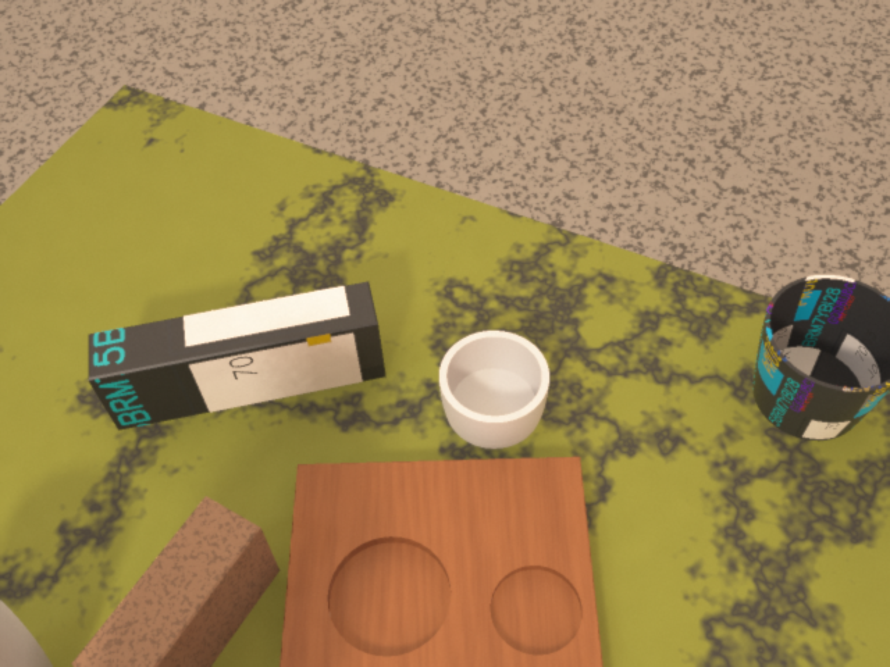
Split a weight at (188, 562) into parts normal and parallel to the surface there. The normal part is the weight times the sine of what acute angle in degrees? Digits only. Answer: 90
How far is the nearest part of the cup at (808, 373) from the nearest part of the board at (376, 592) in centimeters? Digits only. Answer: 8.3
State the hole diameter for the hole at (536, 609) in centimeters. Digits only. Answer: 3.4
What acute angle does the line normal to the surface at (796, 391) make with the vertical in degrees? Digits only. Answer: 85
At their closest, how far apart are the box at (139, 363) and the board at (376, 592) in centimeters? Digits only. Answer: 4.0
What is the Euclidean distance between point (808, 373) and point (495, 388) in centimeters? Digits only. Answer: 13.8
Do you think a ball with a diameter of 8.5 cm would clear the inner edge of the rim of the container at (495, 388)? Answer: no
